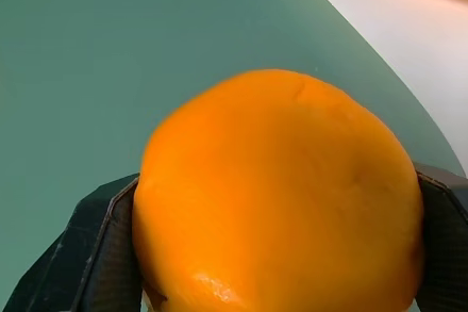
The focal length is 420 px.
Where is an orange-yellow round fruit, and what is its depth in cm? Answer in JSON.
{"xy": [278, 211], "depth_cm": 7.0}
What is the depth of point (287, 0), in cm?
18.2
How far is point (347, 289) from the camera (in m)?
0.067
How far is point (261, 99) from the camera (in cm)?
8.1
